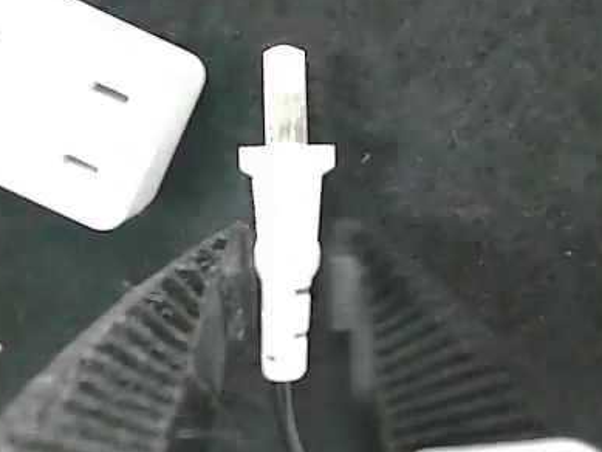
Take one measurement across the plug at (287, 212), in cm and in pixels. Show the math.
Physical size ≈ 5.7 cm
Opposite edges: (287, 45), (287, 381)
Size in pixels = 381 - 45 = 336 px
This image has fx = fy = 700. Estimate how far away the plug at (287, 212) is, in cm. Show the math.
Depth = focal length × physical size / size in pixels = 700 × 5.7 / 336 = 11.9 cm
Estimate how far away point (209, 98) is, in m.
0.12
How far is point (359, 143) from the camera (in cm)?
12.6
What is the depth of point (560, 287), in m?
0.13
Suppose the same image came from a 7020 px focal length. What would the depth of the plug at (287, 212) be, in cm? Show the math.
Depth = focal length × physical size / size in pixels = 7020 × 5.7 / 336 = 119.1 cm
